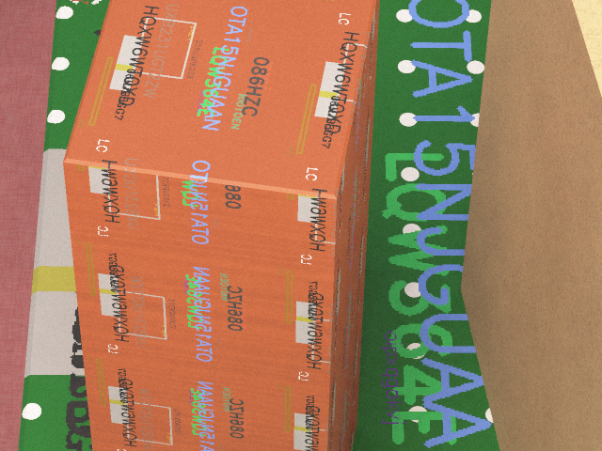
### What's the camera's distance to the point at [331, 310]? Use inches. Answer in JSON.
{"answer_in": 24.5}

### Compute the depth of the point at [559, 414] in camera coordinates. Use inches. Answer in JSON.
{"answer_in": 27.2}

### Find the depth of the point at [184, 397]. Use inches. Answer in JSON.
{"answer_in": 26.2}

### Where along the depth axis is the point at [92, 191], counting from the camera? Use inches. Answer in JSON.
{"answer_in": 23.6}

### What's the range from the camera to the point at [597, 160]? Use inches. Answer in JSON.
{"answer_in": 23.9}

